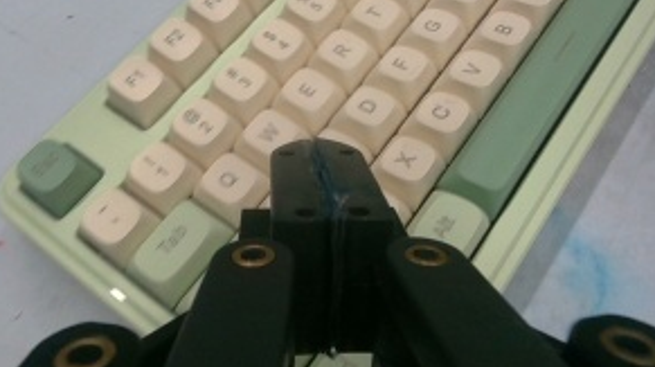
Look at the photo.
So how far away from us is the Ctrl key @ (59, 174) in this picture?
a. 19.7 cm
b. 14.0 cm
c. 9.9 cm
b

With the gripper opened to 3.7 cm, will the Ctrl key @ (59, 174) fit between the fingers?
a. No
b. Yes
b

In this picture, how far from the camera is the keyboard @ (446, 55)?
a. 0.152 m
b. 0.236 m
a

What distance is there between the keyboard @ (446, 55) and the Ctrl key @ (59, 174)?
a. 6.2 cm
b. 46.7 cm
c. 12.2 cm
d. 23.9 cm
c

